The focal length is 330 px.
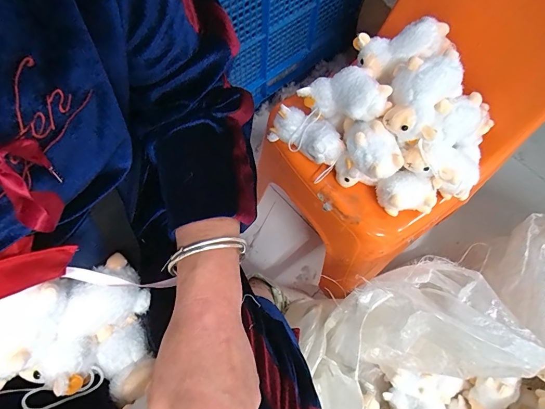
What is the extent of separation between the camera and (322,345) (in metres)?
0.528

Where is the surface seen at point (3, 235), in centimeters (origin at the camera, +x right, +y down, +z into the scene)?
(-20.2, 2.4, 24.8)

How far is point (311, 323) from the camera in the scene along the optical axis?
553 mm

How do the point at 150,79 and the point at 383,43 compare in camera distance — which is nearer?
the point at 150,79

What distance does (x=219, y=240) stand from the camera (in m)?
0.277

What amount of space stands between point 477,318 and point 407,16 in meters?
1.056

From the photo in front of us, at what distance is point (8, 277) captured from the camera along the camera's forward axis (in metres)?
0.260

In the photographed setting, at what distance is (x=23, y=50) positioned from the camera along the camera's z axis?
0.189 meters

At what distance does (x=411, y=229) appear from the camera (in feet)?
1.711

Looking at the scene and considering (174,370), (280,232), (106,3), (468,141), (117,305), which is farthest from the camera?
(280,232)

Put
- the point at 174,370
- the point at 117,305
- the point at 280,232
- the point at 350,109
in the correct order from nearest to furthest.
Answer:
the point at 174,370, the point at 117,305, the point at 350,109, the point at 280,232

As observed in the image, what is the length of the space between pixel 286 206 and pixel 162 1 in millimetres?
654

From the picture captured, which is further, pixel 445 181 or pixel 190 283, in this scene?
pixel 445 181

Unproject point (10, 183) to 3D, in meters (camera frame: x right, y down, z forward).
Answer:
(-0.153, -0.012, 0.193)

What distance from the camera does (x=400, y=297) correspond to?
1.721 feet

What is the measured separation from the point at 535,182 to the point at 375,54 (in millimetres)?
709

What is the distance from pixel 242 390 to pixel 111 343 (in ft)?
0.543

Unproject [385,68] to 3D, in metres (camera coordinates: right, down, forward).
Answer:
(0.159, -0.192, 0.467)

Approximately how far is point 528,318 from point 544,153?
2.529 ft

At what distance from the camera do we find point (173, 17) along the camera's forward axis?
0.848 ft

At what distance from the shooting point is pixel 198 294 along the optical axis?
254 mm

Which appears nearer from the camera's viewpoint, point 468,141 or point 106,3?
point 106,3

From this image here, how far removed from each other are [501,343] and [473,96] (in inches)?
13.67
